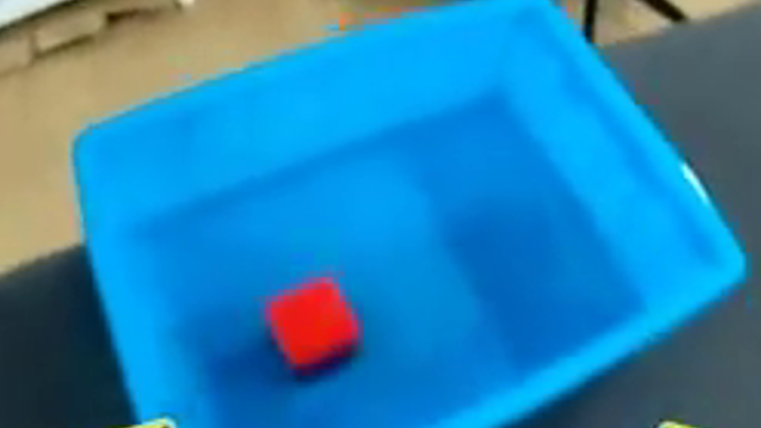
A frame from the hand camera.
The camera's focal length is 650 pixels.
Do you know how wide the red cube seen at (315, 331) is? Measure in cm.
3 centimetres
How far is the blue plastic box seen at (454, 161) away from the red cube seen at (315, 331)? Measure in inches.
5 inches
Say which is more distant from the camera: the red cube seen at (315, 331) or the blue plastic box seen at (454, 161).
the blue plastic box
